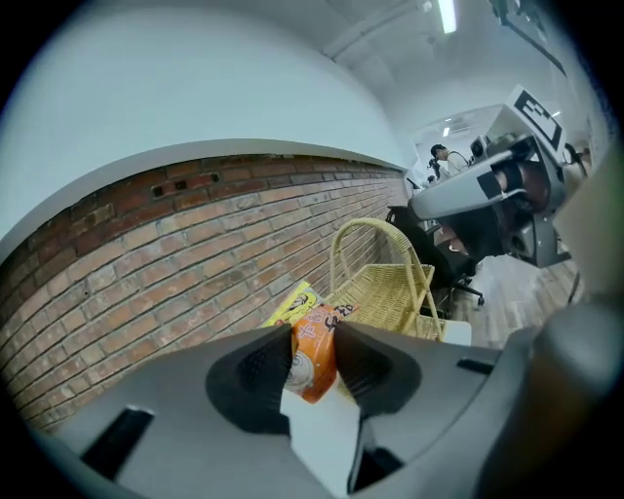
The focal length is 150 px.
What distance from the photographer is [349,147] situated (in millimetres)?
782

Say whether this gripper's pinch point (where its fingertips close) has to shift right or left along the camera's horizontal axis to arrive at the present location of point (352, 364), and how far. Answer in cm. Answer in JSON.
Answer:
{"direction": "right", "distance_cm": 1.7}

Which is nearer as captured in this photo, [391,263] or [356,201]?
[356,201]

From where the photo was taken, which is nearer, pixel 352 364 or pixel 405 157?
pixel 352 364

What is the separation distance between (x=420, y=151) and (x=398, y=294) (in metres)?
3.968

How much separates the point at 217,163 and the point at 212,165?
0.078ft

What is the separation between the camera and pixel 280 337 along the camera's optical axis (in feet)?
0.265

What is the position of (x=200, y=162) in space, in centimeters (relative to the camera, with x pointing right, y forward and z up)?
(-37.9, 39.4, 30.8)

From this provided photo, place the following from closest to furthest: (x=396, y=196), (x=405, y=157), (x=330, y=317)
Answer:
1. (x=330, y=317)
2. (x=396, y=196)
3. (x=405, y=157)

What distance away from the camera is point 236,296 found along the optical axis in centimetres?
46.3

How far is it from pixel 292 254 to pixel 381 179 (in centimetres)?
146.5

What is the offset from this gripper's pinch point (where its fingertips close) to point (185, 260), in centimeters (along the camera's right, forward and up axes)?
(-38.5, 25.9, 2.4)

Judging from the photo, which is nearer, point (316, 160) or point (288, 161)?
point (288, 161)

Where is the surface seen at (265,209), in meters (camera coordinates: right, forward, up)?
(-0.177, 0.560, 0.167)

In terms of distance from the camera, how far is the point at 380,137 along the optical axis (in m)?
1.303

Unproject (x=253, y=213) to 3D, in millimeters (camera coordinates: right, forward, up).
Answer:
(-215, 524, 140)

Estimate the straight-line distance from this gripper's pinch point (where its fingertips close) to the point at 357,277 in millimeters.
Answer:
234

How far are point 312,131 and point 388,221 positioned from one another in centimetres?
88.6

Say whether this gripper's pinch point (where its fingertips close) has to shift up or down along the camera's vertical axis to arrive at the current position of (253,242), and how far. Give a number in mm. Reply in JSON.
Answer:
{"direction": "up", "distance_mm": 86}

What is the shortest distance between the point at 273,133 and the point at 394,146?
217.5 centimetres

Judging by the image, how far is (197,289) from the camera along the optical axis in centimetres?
38.4

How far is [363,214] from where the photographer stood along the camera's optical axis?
1.072 m

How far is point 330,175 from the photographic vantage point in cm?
84.3

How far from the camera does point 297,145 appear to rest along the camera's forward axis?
542 millimetres

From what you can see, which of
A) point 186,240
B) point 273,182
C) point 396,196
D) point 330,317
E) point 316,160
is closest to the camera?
point 330,317

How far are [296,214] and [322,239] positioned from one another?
0.188m

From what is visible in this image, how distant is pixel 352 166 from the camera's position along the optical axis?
1.044 metres
